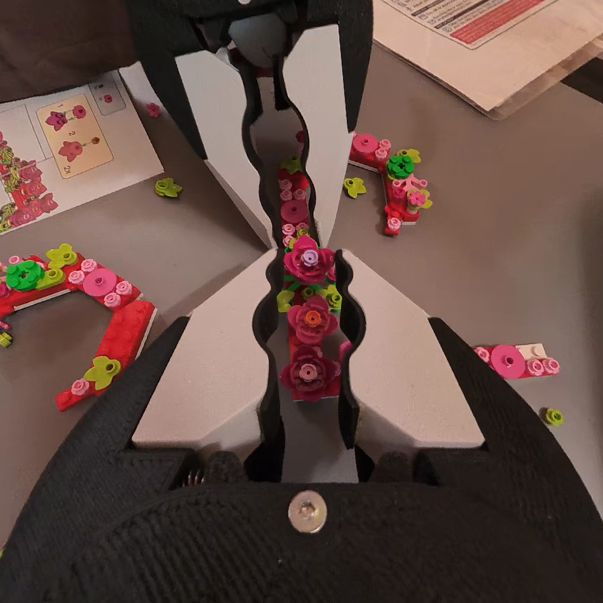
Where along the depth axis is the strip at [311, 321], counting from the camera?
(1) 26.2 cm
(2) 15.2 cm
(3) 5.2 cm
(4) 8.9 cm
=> 2
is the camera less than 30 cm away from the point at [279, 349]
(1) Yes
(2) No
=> 1
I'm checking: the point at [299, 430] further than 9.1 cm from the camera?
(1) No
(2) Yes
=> 2
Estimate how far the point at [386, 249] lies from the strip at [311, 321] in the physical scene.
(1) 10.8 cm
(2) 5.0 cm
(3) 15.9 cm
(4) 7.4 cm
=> 4
